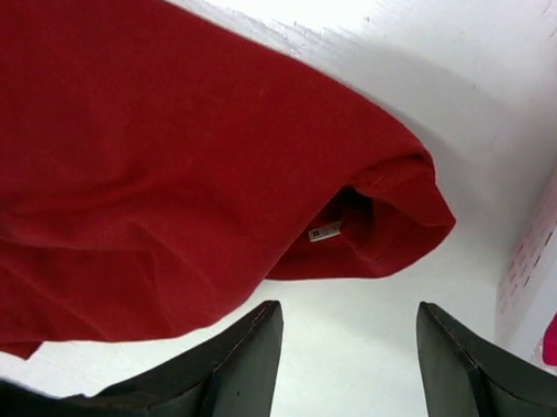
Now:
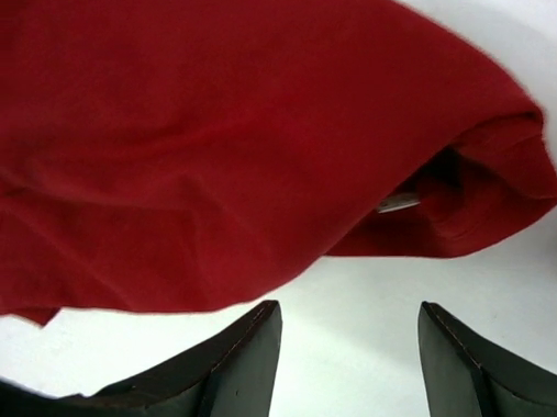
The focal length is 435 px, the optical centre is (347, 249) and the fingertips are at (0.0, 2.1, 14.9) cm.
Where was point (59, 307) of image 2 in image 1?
[41, 341]
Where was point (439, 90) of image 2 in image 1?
[336, 141]
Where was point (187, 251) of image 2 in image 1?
[149, 285]
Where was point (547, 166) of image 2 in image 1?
[437, 197]
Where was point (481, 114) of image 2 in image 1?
[370, 159]
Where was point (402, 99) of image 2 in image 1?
[306, 149]
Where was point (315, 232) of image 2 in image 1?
[247, 264]
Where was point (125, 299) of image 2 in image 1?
[99, 330]
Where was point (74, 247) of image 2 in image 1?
[48, 287]
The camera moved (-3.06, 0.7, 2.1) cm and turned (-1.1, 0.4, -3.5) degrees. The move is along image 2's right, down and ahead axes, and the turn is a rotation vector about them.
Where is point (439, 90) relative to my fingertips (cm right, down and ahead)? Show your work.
Match in image 1: (336, 141)
Lens distortion: small
With the camera's turn undone = (336, 141) rotated by (1.1, -0.4, 3.5) degrees = (340, 132)
Shift in x = 340 − 439 = -99 px
Pixels from centre = 340 − 347 = -7 px
Depth = (focal length × move right − pixels from centre × move ahead) ÷ shift = (435 × (-3.06) − (-7) × 2.1) ÷ (-99) = (-1331.1 − (-14.7)) ÷ (-99) = -1316.4 ÷ (-99) = 13.3 cm
Right of the camera = (x − centre x) × depth ÷ focal length = (439 − 347) × 13.3 ÷ 435 = 2.8 cm
Down from the camera = (y − centre y) × depth ÷ focal length = (90 − 249) × 13.3 ÷ 435 = -4.9 cm
From the fingertips = (right, down, depth) − fingertips = (2.8, -4.9, 13.3) − (0.0, 2.1, 14.9) = (2.8, -7.0, -1.6) cm
Between the fingers? no
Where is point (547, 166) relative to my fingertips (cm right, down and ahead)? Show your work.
Match in image 1: (437, 197)
Lens distortion: small
With the camera's turn undone = (437, 197) rotated by (1.1, -0.4, 3.5) degrees = (437, 194)
Shift in x = 437 − 547 = -110 px
Pixels from centre = 437 − 347 = 90 px
Depth = (focal length × move right − pixels from centre × move ahead) ÷ shift = (435 × (-3.06) − 90 × 2.1) ÷ (-110) = (-1331.1 − 189) ÷ (-110) = -1520.1 ÷ (-110) = 13.8 cm
Right of the camera = (x − centre x) × depth ÷ focal length = (547 − 347) × 13.8 ÷ 435 = 6.3 cm
Down from the camera = (y − centre y) × depth ÷ focal length = (166 − 249) × 13.8 ÷ 435 = -2.6 cm
From the fingertips = (right, down, depth) − fingertips = (6.3, -2.6, 13.8) − (0.0, 2.1, 14.9) = (6.3, -4.7, -1.1) cm
Between the fingers? no
